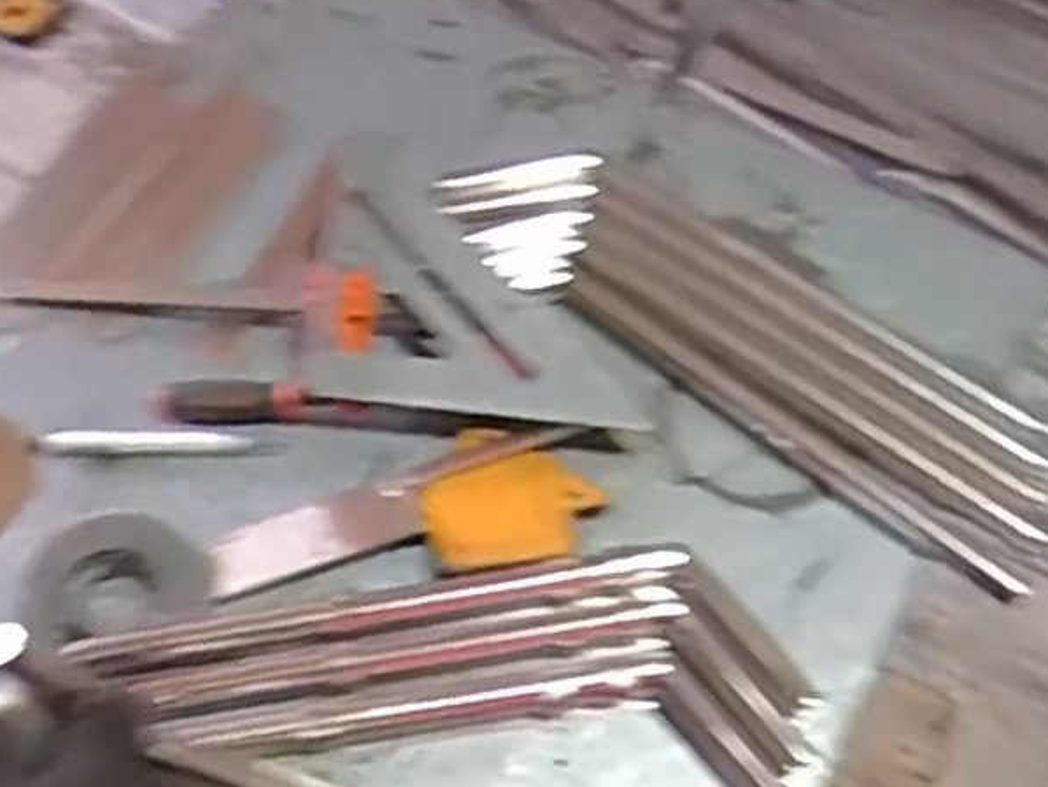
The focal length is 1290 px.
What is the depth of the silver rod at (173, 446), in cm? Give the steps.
Endpoints: (31, 443), (283, 444)
True size ≈ 13.4 cm
Size in the image = √((283 − 31)² + (444 − 443)²) = 252 px
Depth = focal length × true size / size in the image = 1290 × 13.4 / 252 = 68.6 cm
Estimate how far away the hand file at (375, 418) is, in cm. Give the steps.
Endpoints: (160, 399), (650, 431)
True size ≈ 26.2 cm
Size in the image = √((650 − 160)² + (431 − 399)²) = 491 px
Depth = focal length × true size / size in the image = 1290 × 26.2 / 491 = 68.8 cm
